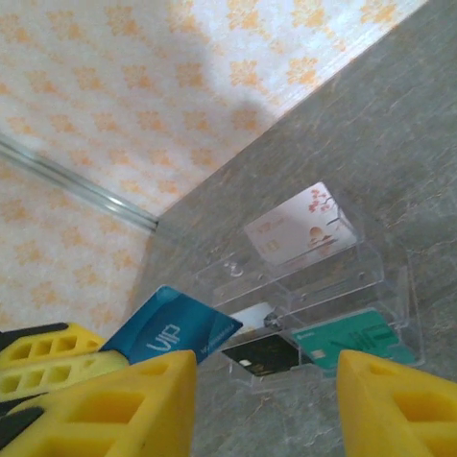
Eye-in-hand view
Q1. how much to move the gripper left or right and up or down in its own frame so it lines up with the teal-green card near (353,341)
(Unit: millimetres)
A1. 68 millimetres to the right, 137 millimetres down

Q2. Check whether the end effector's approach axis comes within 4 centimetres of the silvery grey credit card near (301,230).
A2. no

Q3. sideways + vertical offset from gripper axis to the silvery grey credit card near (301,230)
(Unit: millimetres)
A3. 28 millimetres to the right, 65 millimetres down

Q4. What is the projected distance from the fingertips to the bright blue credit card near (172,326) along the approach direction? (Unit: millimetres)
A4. ~86 millimetres

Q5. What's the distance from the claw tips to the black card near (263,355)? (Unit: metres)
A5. ~0.284 metres

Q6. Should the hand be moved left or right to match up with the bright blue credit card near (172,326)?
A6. left

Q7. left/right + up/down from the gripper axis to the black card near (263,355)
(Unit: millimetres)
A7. 4 millimetres to the left, 198 millimetres down

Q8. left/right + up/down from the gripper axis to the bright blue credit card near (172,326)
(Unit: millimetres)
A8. 50 millimetres to the left, 61 millimetres down

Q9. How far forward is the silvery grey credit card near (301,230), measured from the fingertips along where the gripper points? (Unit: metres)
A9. ~0.208 metres

